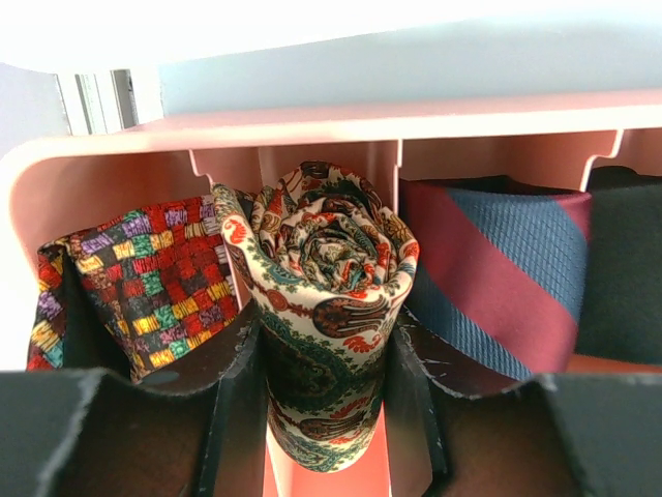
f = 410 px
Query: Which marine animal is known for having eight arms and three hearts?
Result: The octopus
Query: Estimate the distance between the camera and the pink plastic compartment tray at 486,119.
Result: Approximately 105mm.
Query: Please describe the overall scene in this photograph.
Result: A pink plastic organiser with several compartments holds rolled or folded fabric items that appear to be neckties. A paisley roll is positioned between two dark gripper fingers, with a multicoloured checkered item to its left and a striped item and a dark item to its right. Pale surfaces are visible around the organiser.
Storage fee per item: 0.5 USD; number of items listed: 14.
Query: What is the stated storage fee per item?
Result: 0.5 USD
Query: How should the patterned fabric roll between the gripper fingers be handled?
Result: Grip it gently to keep it rolled.
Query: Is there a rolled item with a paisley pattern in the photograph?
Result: Yes, a rolled item with a paisley pattern is present.
Query: Compute the norm of the vector from pixel 220,314 to pixel 264,149.
Result: Approximately 77mm.
Query: Please determine how far apart pixel 199,367 and the pink plastic compartment tray at 486,119 are.
Result: Approximately 91mm.
